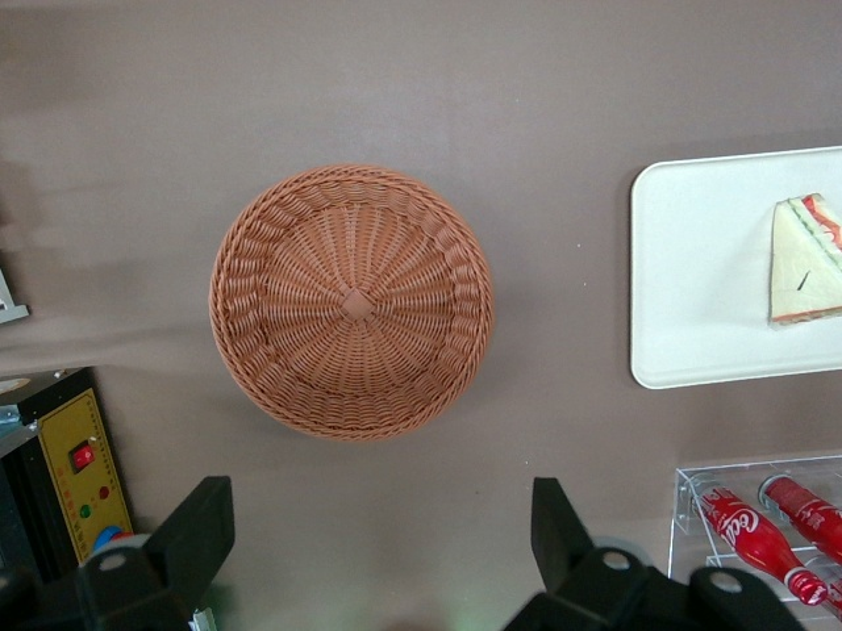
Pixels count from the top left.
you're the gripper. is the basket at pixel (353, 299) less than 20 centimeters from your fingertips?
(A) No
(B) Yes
(A) No
